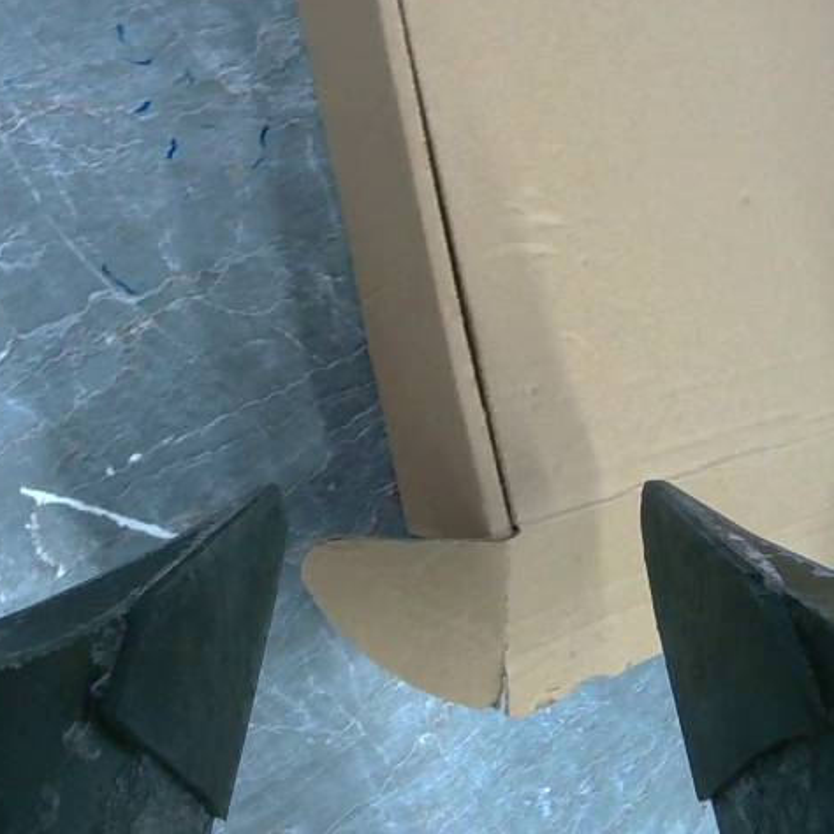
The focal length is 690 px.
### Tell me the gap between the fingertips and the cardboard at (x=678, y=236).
~0.107m

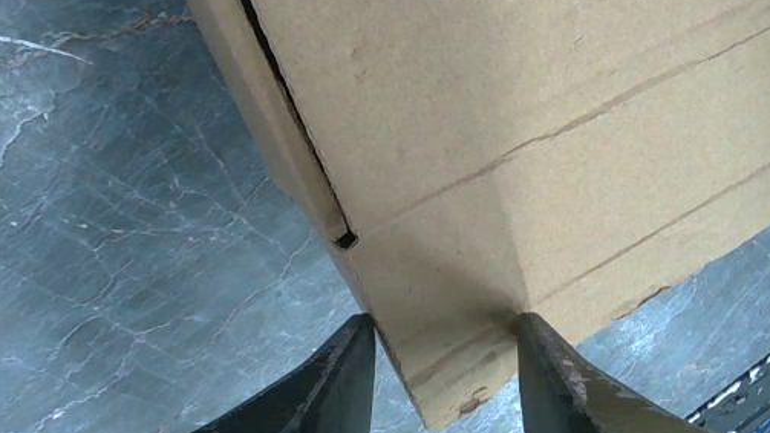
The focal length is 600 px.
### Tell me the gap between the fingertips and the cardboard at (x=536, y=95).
~0.060m

